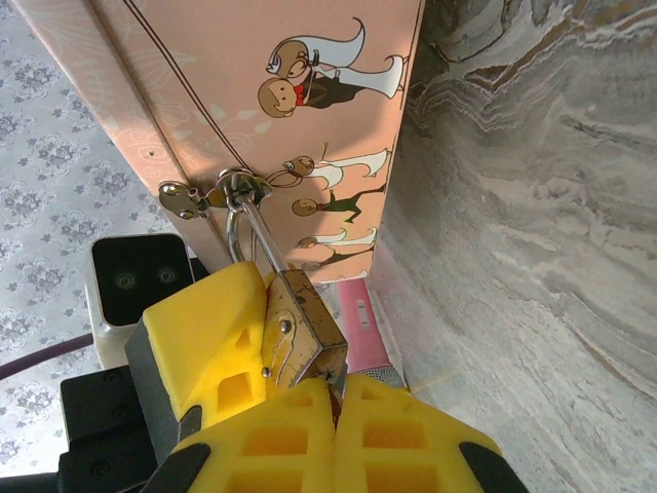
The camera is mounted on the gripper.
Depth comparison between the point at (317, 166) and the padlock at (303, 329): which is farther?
Depth comparison of the point at (317, 166) and the padlock at (303, 329): the farther is the point at (317, 166).
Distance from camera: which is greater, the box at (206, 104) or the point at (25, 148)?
Between the box at (206, 104) and the point at (25, 148), the object deeper in the scene is the point at (25, 148).
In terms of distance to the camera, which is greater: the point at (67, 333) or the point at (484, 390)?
Ranking the point at (67, 333) and the point at (484, 390) by depth, the farther comes out as the point at (67, 333).
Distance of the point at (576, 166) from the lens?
The point at (576, 166) has a depth from the camera of 3.6 inches.
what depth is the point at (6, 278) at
The distance between the camera and the point at (6, 278) comes out to 22.6 inches.
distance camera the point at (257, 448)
The camera sees the point at (257, 448) at a depth of 2.8 inches.
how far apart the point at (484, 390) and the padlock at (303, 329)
In the real scene, the point at (484, 390) and the padlock at (303, 329) are separated by 4.8 inches, point to point.
